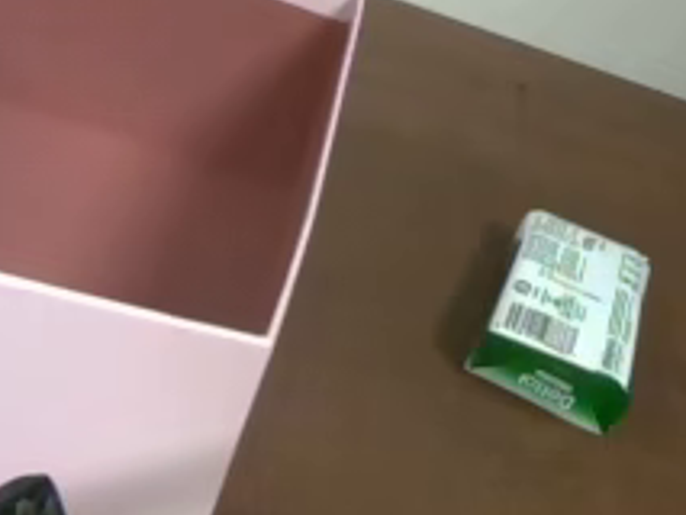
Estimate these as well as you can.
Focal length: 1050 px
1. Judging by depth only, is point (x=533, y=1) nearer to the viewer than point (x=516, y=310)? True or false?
false
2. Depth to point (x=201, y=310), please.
about 36.3 cm
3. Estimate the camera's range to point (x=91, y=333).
about 23.2 cm
